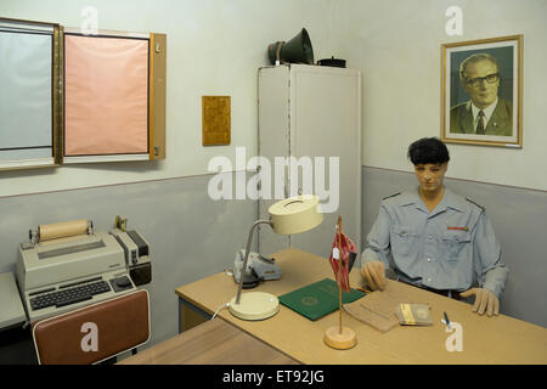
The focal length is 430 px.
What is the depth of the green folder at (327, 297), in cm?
184.2
